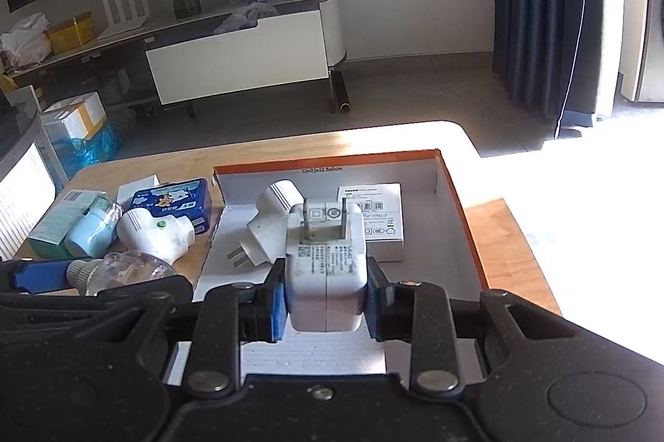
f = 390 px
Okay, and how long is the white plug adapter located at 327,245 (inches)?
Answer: Lengthwise, the white plug adapter located at 327,245 comes in at around 1.6 inches.
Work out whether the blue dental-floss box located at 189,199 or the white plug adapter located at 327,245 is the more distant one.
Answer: Comparing the blue dental-floss box located at 189,199 with the white plug adapter located at 327,245, the object at greater depth is the blue dental-floss box.
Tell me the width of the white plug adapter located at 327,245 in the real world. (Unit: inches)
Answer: The real width of the white plug adapter located at 327,245 is roughly 0.9 inches.
